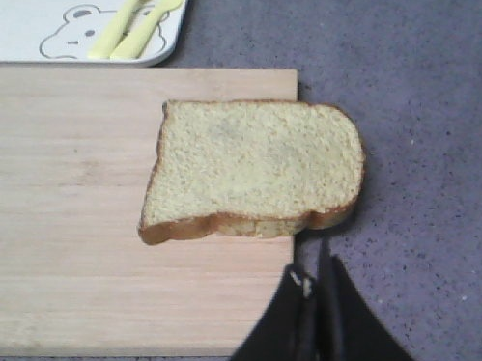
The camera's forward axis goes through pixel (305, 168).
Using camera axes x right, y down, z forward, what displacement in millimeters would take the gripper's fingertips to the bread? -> [-30, -31, 200]
